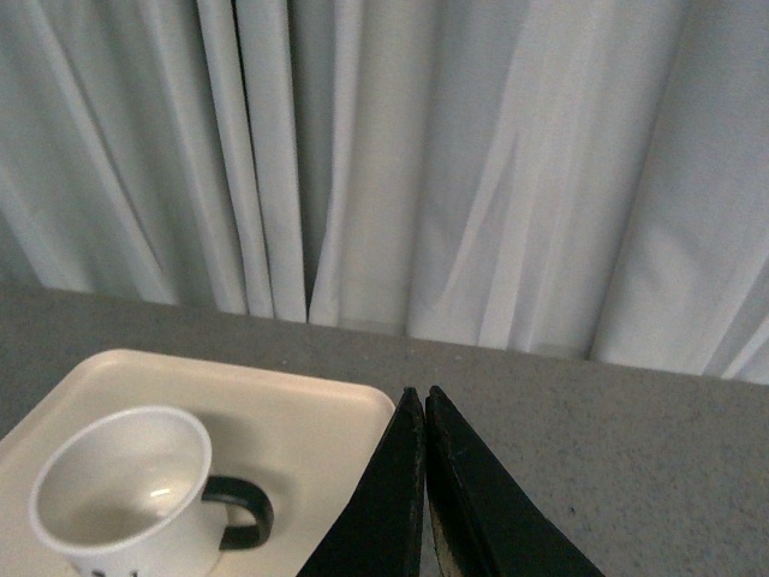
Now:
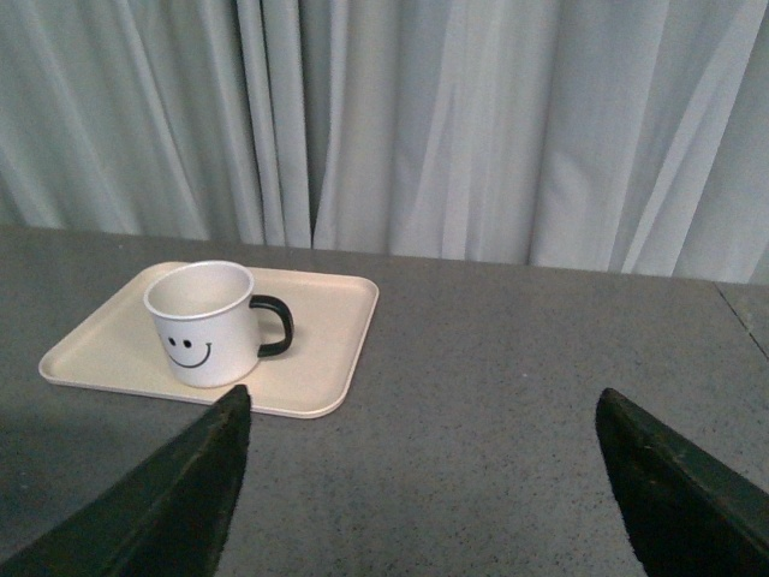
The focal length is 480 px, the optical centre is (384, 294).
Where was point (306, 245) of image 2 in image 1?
[301, 319]
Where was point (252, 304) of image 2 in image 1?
[208, 497]
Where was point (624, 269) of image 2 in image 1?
[725, 375]
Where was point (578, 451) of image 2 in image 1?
out of view
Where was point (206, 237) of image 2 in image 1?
[171, 301]
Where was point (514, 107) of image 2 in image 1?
[596, 160]
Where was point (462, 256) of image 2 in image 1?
[504, 344]
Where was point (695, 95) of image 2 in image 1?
out of view
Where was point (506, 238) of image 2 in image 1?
[564, 322]
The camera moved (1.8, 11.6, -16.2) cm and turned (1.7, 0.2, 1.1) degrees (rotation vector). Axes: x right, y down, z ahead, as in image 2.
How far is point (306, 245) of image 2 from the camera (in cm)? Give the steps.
In image 1: (301, 319)
Lens distortion: small
With the camera's turn undone = (301, 319) rotated by (-1.7, -0.2, -1.1) degrees = (300, 335)
Shift in y = 335 - 245 = 90 px
Pixels from centre = 335 - 294 = 41 px
Depth = (focal length * move down - pixels from centre * move ahead) / shift = (480 * 11.6 - 41 * (-16.2)) / 90 = (5568 - (-664.2)) / 90 = 6232.2 / 90 = 69.2 cm
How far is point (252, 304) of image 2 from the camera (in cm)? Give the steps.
In image 1: (208, 497)
Lens distortion: small
With the camera's turn undone = (208, 497) rotated by (-1.7, -0.2, -1.1) degrees = (208, 518)
Shift in y = 518 - 304 = 214 px
Pixels from centre = 518 - 294 = 224 px
Depth = (focal length * move down - pixels from centre * move ahead) / shift = (480 * 11.6 - 224 * (-16.2)) / 214 = (5568 - (-3628.8)) / 214 = 9196.8 / 214 = 43.0 cm
